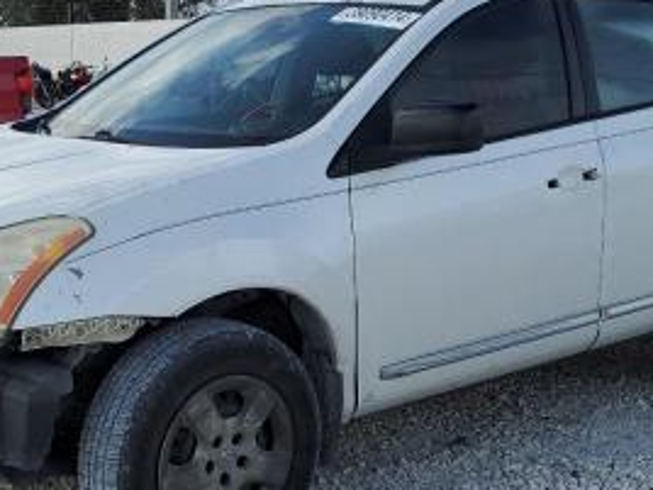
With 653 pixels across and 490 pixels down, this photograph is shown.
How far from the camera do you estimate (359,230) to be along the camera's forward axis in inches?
144

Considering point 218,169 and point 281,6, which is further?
point 281,6

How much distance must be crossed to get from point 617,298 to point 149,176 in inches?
74.6

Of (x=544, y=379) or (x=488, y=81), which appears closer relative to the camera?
(x=488, y=81)

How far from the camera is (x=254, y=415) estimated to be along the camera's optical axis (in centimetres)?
343

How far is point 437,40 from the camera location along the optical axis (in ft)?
13.4

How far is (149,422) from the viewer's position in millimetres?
3184

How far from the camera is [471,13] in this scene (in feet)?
13.8

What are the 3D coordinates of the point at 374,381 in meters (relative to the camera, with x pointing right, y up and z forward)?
(0.14, -0.41, 3.79)

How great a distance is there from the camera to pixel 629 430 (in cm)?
477

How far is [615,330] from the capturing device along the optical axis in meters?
4.59

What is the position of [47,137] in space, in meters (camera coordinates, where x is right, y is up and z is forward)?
(-0.96, 0.37, 4.34)

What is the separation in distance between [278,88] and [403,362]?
0.95m

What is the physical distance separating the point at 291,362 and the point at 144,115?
1200 mm

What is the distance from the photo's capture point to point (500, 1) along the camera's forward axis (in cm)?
433

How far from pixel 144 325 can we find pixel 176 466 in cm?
38

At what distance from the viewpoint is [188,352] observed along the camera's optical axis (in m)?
3.24

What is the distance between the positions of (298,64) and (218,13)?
2.94 feet

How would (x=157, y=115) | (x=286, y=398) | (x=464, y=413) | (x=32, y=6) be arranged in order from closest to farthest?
(x=286, y=398)
(x=157, y=115)
(x=464, y=413)
(x=32, y=6)

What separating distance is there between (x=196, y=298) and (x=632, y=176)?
1.86 m

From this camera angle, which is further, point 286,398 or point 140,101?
point 140,101

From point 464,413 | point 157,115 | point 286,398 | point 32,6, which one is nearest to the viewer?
point 286,398

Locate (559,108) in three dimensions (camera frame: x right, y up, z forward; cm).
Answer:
(79, 46, 437)
